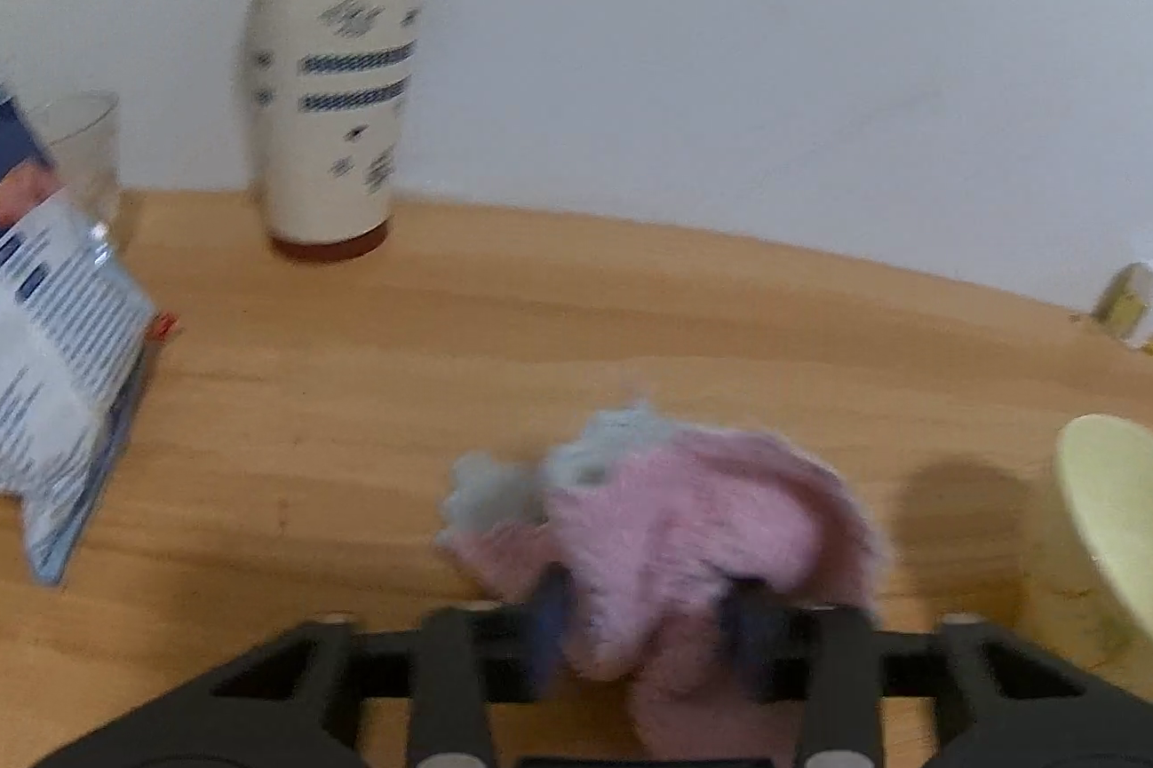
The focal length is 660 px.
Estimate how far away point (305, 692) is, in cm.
6.6
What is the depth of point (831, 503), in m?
0.123
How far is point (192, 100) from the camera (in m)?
0.285
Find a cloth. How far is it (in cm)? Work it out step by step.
Pixel: (655, 510)
Edge pixels: (571, 663), (791, 446)
Span in pixels = √((791 − 571)² + (663 − 446)²) = 309 px
Physical span ≈ 6.1 cm
Distance from the camera = focal length × physical span / span in pixels = 660 × 6.1 / 309 = 13.0 cm
